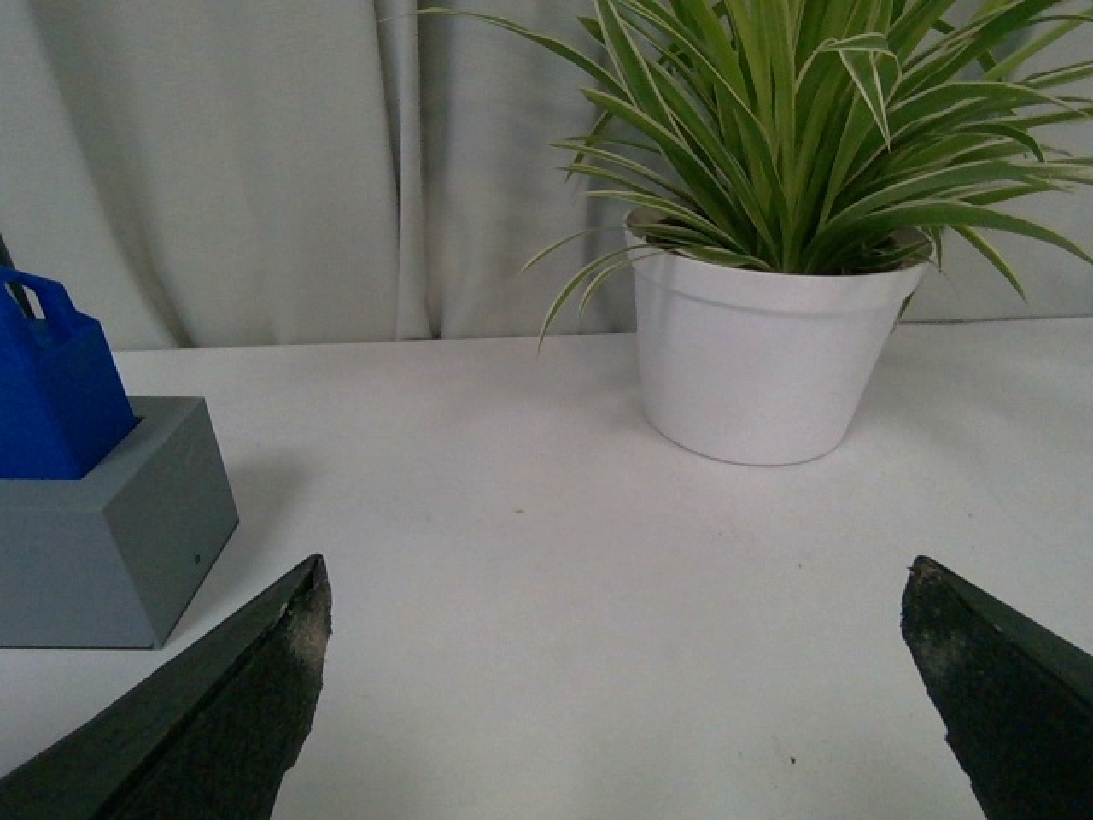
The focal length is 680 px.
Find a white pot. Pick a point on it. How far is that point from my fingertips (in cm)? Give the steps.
Where the fingertips would meet: pixel (600, 571), depth: about 10.0 cm
White pot: pixel (757, 359), depth: about 39.4 cm
Forward = object depth - fingertip depth = 39.4 - 10.0 = 29.4 cm
Right of the fingertips: about 11.4 cm
Down from the fingertips: about -5.7 cm
Straight-line distance = sqrt(forward^2 + right^2 + down^2) = sqrt(29.4^2 + 11.4^2 + (-5.7)^2) = 32.0 cm
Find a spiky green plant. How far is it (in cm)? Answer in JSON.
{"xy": [791, 135], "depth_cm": 35.8}
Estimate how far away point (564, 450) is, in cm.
45.8
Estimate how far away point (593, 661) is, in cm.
30.6
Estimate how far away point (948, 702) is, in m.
0.09
